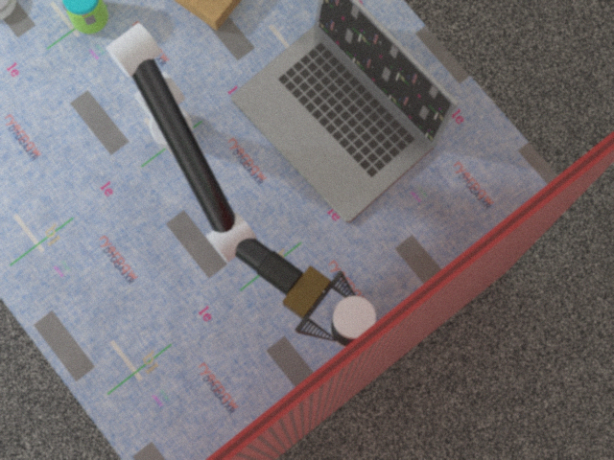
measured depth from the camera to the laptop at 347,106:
7 feet
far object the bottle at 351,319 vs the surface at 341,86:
the surface at 341,86
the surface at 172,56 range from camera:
7 feet
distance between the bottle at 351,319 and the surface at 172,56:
2 feet
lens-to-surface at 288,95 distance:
7 feet
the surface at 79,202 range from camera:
7 feet
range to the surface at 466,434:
9 feet
